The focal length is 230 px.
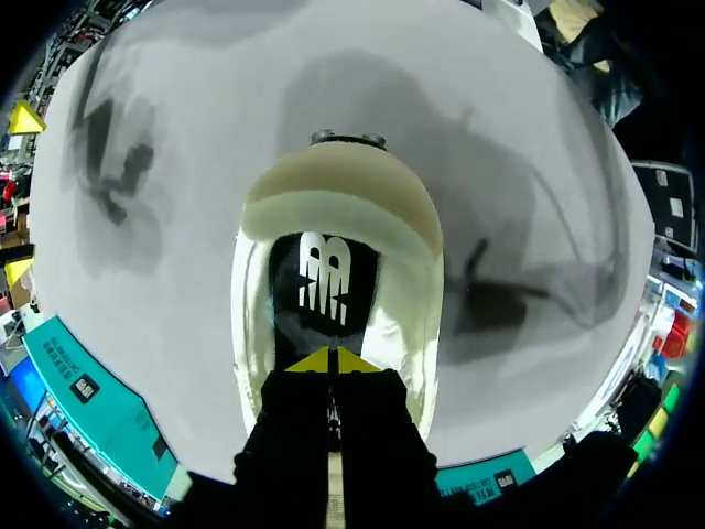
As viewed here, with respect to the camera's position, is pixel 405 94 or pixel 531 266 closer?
pixel 405 94

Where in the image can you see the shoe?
(331, 187)

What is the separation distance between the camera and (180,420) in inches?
8.82

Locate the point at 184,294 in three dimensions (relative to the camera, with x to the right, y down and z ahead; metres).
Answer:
(-0.144, 0.028, 0.172)

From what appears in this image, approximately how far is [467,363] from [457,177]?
17.0 cm

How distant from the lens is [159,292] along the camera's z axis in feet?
0.565

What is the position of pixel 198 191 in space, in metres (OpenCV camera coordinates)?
(-0.115, -0.057, 0.151)

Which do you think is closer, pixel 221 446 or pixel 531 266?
pixel 531 266

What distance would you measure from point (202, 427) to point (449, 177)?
16.25 inches

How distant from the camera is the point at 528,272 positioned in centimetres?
16.9

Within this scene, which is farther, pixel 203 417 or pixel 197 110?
pixel 203 417

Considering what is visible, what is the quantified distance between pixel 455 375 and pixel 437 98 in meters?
0.247

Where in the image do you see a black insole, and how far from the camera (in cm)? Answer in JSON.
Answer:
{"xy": [324, 274], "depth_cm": 12.6}

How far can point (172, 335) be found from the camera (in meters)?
0.184

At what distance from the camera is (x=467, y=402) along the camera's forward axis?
8.18 inches

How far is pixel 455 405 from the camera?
0.207 m

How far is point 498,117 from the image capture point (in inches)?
5.30

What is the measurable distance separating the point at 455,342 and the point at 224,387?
236 mm

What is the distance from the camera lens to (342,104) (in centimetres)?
13.7
